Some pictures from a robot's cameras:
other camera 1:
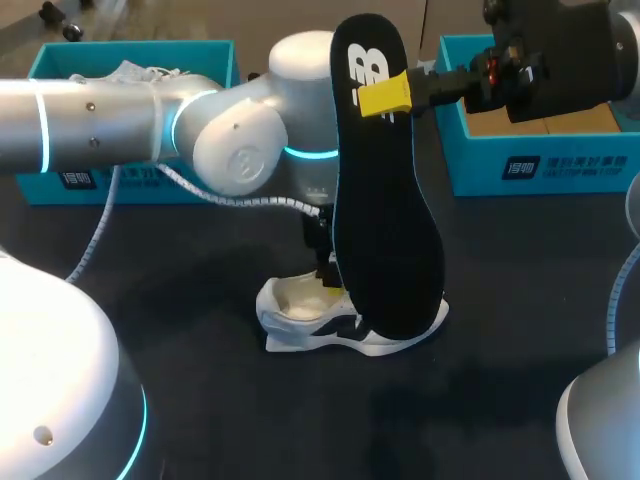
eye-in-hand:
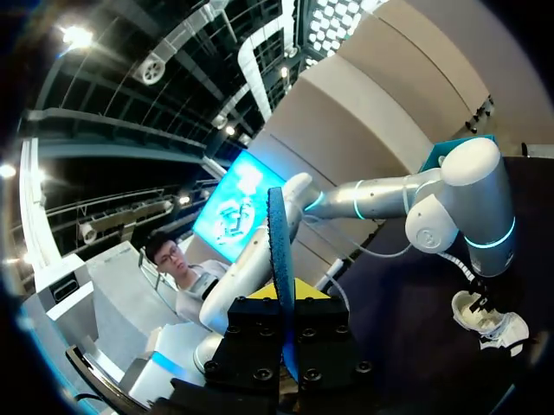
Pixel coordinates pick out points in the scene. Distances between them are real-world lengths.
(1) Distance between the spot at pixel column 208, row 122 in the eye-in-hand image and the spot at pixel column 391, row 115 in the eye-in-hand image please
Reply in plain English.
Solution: Straight-line distance, the spot at pixel column 208, row 122 in the eye-in-hand image to the spot at pixel column 391, row 115 in the eye-in-hand image: 6.18 m.
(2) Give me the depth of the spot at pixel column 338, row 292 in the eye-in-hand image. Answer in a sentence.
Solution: The spot at pixel column 338, row 292 in the eye-in-hand image sits 0.88 m from the camera.
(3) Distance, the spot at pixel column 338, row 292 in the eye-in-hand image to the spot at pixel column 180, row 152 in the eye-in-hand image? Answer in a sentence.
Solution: The distance of the spot at pixel column 338, row 292 in the eye-in-hand image from the spot at pixel column 180, row 152 in the eye-in-hand image is about 6.63 m.
